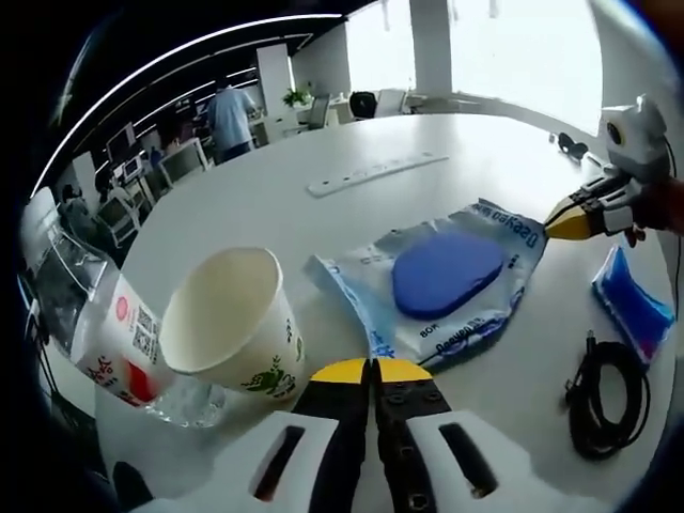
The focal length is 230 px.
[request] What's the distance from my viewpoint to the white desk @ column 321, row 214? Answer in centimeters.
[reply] 28.3 centimeters.
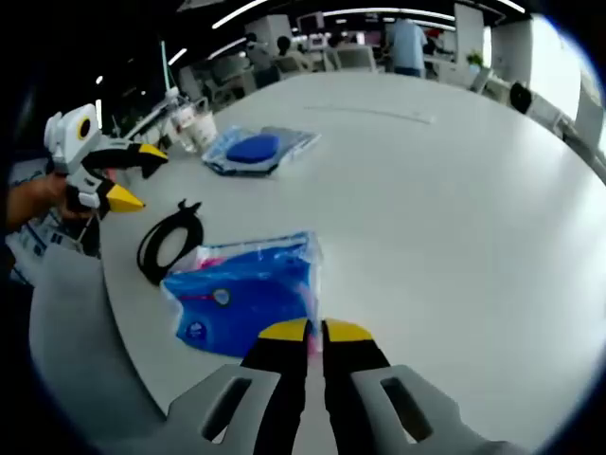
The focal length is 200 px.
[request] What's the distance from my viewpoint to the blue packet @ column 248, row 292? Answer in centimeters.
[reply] 14.3 centimeters.
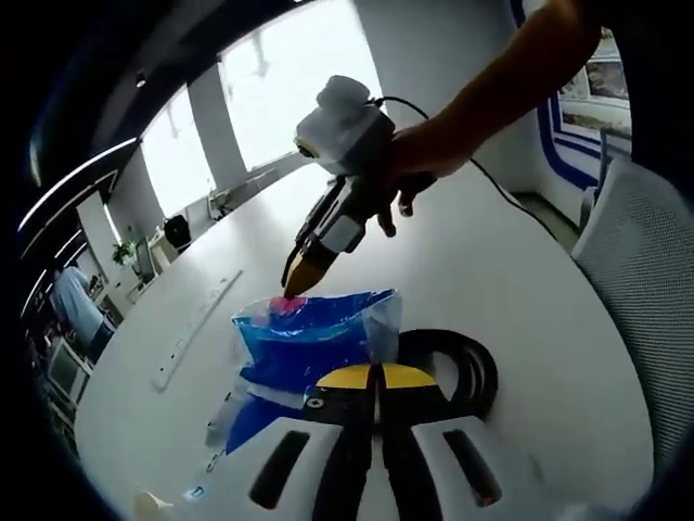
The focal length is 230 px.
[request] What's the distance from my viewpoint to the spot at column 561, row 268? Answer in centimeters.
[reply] 21.7 centimeters.
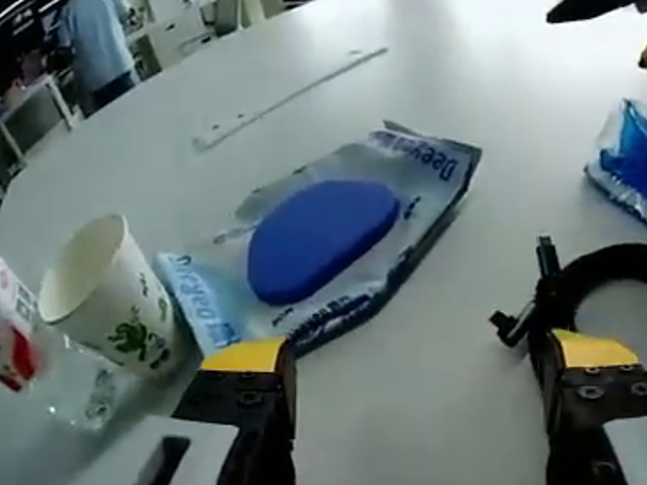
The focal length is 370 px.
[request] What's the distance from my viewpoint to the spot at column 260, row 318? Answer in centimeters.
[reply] 21.1 centimeters.
